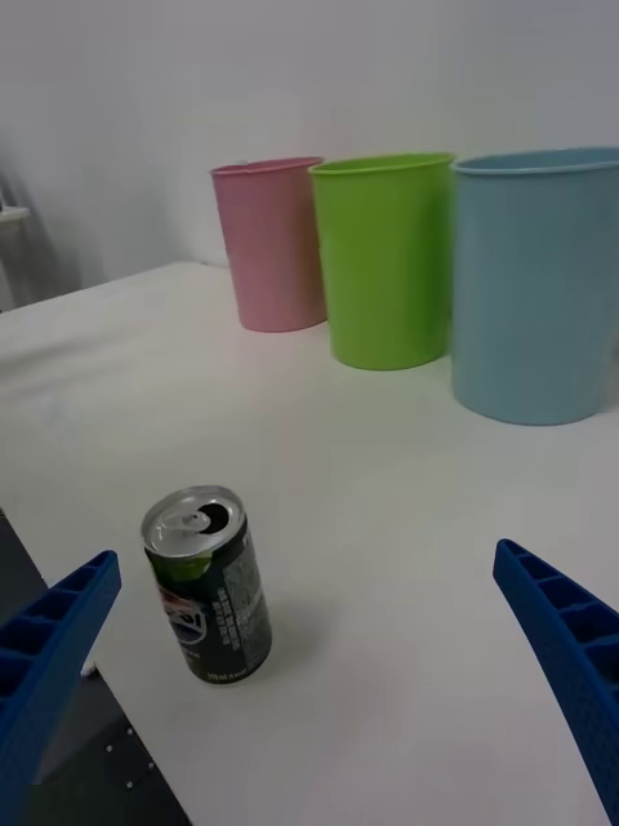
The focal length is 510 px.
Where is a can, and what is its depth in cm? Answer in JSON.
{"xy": [205, 582], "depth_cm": 24.1}
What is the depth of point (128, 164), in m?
1.224
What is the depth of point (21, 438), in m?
0.554
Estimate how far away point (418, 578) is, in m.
0.335
